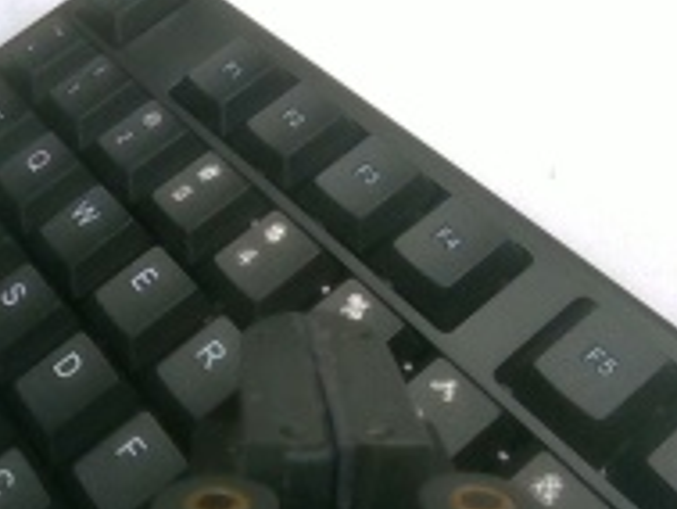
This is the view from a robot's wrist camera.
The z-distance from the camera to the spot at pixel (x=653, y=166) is 6.3 inches.
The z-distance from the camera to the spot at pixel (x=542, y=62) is 7.0 inches.
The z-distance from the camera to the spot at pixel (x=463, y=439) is 4.3 inches.
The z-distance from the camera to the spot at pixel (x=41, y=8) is 8.0 inches.
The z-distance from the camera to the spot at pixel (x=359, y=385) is 3.3 inches.
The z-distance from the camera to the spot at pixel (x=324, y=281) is 5.0 inches.
